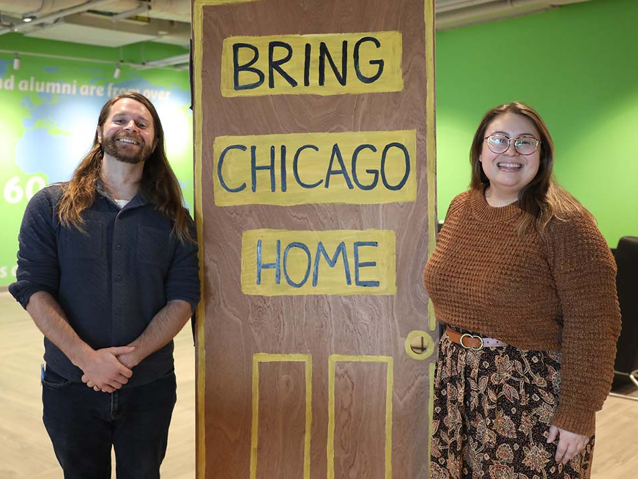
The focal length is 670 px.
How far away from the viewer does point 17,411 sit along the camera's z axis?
13.2 ft

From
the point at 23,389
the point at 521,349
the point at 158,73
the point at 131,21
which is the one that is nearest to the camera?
the point at 521,349

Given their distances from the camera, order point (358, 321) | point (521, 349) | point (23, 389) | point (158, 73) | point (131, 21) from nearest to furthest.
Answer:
point (521, 349)
point (358, 321)
point (23, 389)
point (131, 21)
point (158, 73)

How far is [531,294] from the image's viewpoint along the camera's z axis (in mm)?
1668

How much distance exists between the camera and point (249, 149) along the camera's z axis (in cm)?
203

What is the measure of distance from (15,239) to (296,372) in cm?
696

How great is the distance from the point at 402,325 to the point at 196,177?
0.77 metres

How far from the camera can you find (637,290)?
4275mm

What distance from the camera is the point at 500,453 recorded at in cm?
172

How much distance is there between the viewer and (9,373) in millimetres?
4783

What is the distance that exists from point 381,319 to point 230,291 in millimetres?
467

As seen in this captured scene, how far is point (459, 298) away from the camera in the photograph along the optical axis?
1.76 metres

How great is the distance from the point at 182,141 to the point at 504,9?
4.93m

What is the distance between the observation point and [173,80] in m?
9.38

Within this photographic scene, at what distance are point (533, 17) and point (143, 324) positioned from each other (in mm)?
5892

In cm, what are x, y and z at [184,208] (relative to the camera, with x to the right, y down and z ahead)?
(-41, -10, 206)

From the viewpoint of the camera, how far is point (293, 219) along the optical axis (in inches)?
79.7

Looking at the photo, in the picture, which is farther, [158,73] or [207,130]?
[158,73]

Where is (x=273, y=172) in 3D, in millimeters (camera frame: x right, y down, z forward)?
(-138, -201, 2031)

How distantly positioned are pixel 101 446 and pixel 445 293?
3.53 feet

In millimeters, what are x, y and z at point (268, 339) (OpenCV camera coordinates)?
(-155, 305, 2065)

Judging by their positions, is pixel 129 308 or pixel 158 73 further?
pixel 158 73
